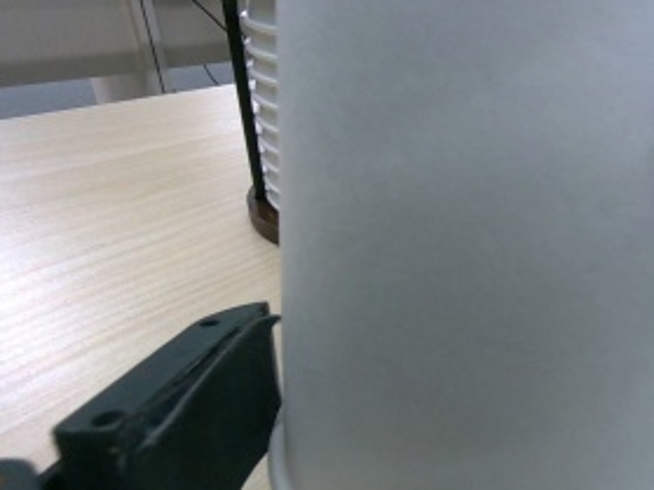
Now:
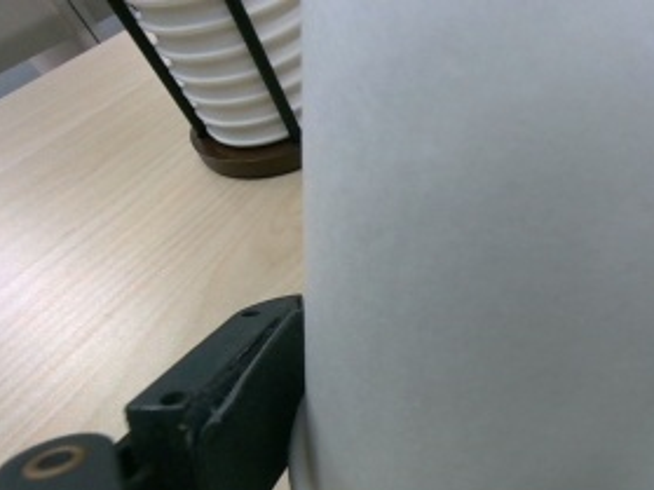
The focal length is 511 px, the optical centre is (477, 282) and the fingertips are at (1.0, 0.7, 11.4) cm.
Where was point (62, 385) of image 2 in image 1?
[36, 396]
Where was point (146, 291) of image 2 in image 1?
[157, 325]
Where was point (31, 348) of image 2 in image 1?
[20, 347]
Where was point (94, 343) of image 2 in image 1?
[86, 362]
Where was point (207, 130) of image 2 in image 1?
[266, 194]
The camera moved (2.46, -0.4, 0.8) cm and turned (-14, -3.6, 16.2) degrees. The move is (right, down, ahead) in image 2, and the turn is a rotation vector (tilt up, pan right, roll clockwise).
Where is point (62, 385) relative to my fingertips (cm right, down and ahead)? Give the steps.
Match in image 1: (36, 396)
Lens distortion: small
With the camera's turn undone = (36, 396) rotated by (14, 3.6, -16.2) degrees = (135, 371)
Disparity in x = 135 - 62 = 73 px
Pixels from centre = 135 - 477 = -342 px
Depth = (focal length * move right - pixels from centre * move ahead) / disparity = (511 * 2.46 - (-342) * 0.8) / 73 = (1257.06 - (-273.6)) / 73 = 1530.66 / 73 = 21.0 cm
Right of the camera ~ -17.3 cm
Down from the camera ~ 4.3 cm
From the fingertips = (right, down, depth) - fingertips = (-17.3, 4.3, 21.0) - (1.0, 0.7, 11.4) = (-18.3, 3.6, 9.6) cm
Between the fingers? no
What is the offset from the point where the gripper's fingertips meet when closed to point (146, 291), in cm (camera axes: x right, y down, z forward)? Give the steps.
Match in image 1: (157, 325)
Lens distortion: small
With the camera's turn undone = (157, 325) rotated by (14, 3.6, -16.2) degrees = (209, 282)
Disparity in x = 209 - 146 = 63 px
Pixels from centre = 209 - 477 = -268 px
Depth = (focal length * move right - pixels from centre * move ahead) / disparity = (511 * 2.46 - (-268) * 0.8) / 63 = (1257.06 - (-214.4)) / 63 = 1471.46 / 63 = 23.4 cm
Right of the camera ~ -15.4 cm
Down from the camera ~ 0.4 cm
From the fingertips = (right, down, depth) - fingertips = (-15.4, 0.4, 23.4) - (1.0, 0.7, 11.4) = (-16.4, -0.3, 12.0) cm
Between the fingers? no
